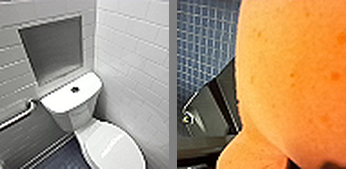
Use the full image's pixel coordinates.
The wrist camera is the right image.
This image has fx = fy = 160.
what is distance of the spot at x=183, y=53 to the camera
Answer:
roughly 41.6 inches
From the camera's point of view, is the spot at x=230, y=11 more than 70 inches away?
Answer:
nope
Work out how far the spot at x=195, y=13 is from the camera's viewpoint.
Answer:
roughly 36.6 inches
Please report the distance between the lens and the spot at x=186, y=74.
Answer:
roughly 42.9 inches
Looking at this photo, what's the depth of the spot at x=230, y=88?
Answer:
roughly 23.5 inches
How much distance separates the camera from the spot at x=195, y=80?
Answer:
roughly 41.7 inches
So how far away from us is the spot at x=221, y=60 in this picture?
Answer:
roughly 36.1 inches
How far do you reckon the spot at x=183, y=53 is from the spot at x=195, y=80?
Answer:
roughly 7.4 inches
